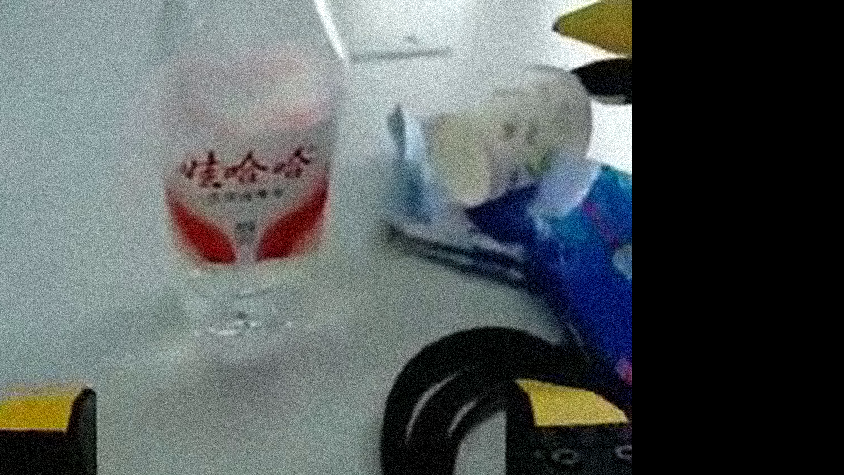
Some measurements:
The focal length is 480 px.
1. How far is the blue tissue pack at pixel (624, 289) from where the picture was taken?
199 millimetres
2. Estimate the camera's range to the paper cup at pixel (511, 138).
219 millimetres
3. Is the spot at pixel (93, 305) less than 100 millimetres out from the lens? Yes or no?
No
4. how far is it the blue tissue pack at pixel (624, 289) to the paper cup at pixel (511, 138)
95 millimetres
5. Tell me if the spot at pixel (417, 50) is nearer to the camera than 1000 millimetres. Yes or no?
Yes
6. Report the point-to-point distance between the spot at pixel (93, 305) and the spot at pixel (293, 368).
96 millimetres
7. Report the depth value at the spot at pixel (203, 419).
171 millimetres
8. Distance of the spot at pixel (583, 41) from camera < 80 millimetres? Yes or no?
No
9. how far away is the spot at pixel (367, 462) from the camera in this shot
164 millimetres
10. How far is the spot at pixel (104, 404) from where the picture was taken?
169 millimetres
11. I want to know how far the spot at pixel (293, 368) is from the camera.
193 millimetres
